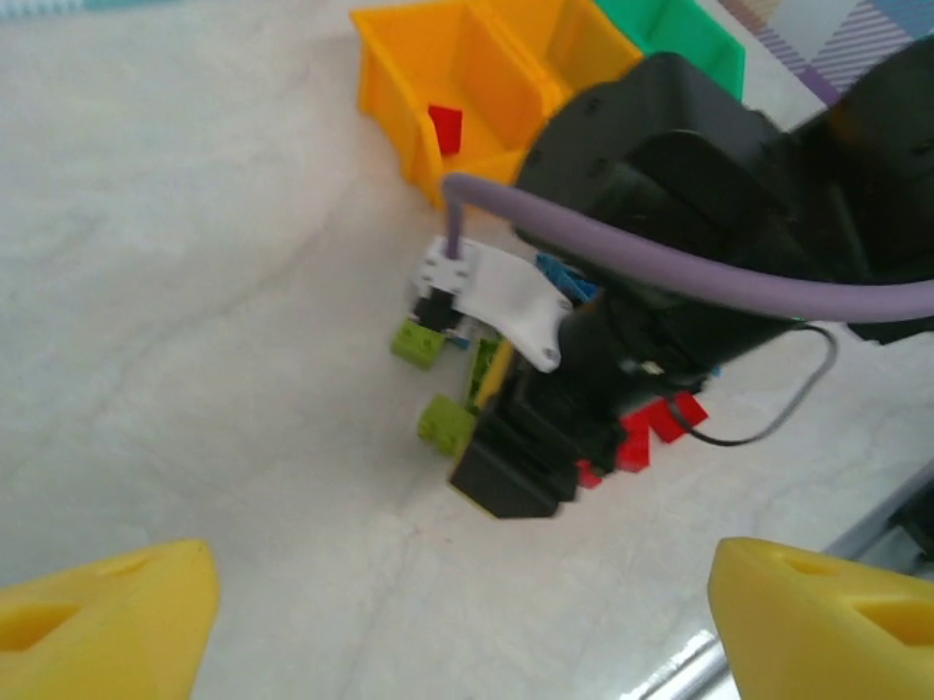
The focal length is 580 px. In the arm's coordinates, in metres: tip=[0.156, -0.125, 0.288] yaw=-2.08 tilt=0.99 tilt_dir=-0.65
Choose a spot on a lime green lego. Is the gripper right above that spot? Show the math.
Lime green lego: at (416, 343)
Spot straight below the gripper: (364, 647)
Gap right in the image: about 0.022 m
Gap up in the image: about 0.192 m
Image right, in the arm's axes = (cos(yaw), sin(yaw)) = (cos(-2.08), sin(-2.08)) = (-0.487, -0.873)
Image up, in the arm's axes = (-sin(yaw), cos(yaw)) = (0.873, -0.487)
Move = gap right * image right + gap up * image up = 0.022 * (-0.487, -0.873) + 0.192 * (0.873, -0.487) = (0.157, -0.113) m
Target = tip + move = (0.156, -0.125) + (0.157, -0.113) = (0.313, -0.238) m
Distance to move = sqrt(0.157^2 + (-0.113)^2) = 0.193 m
Lined up (within 0.02 m)? 0.193 >= 0.02, so no
